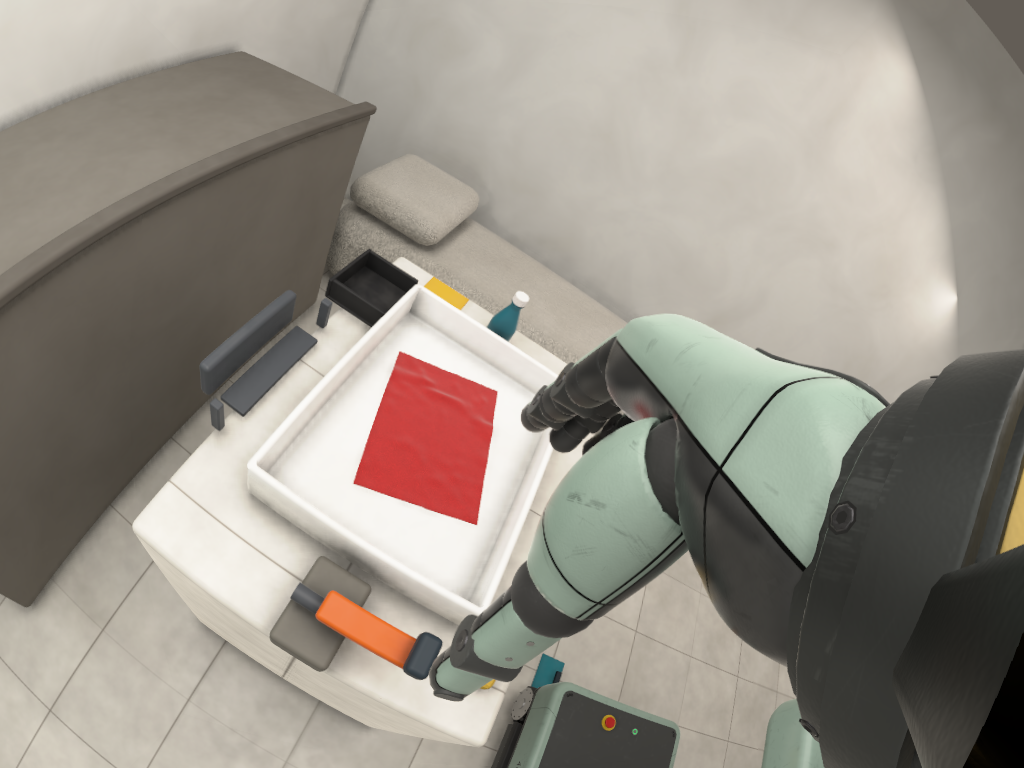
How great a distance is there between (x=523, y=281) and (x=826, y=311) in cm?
137.3

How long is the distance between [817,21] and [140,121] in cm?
214.2

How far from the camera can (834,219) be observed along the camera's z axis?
1613 mm

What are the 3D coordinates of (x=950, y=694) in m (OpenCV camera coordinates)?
(0.019, 0.014, 0.012)

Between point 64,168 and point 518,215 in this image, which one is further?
point 518,215

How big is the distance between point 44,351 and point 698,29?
212.2 centimetres

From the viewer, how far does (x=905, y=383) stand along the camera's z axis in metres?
1.883

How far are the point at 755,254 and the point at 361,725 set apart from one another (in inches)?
87.11

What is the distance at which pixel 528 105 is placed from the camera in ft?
5.847

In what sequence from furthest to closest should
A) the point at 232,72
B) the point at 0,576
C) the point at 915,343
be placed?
the point at 915,343 > the point at 232,72 > the point at 0,576

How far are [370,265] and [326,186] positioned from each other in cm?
58.5

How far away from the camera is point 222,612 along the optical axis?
21.96 inches

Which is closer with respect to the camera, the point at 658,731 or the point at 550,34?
the point at 658,731

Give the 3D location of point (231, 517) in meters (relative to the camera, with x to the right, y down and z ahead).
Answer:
(-0.376, 0.179, 0.562)

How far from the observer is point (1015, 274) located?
1.320 meters

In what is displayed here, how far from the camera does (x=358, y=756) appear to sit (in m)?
0.991

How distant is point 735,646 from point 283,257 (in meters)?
2.312

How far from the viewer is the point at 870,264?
165.1 cm

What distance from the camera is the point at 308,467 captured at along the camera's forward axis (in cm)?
65.0

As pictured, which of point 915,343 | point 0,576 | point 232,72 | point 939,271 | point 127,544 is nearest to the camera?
point 0,576

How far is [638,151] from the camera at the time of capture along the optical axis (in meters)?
1.761

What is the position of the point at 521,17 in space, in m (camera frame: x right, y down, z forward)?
(0.037, -1.446, 1.544)

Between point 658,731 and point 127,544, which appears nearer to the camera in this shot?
point 127,544
